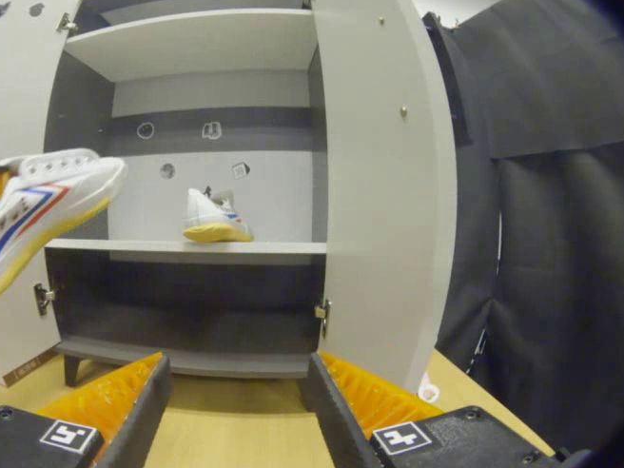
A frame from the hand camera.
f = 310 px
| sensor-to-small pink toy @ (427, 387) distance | 53.5 centimeters |
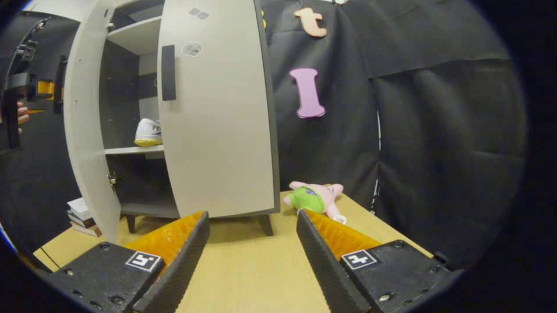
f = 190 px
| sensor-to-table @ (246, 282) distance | 32.5 centimeters |
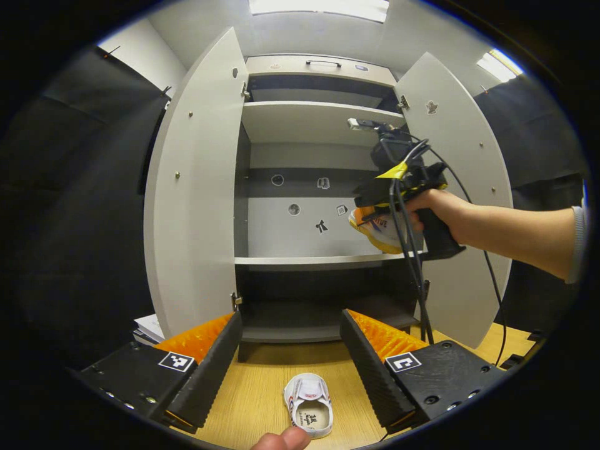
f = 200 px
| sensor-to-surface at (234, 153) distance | 47.4 centimeters |
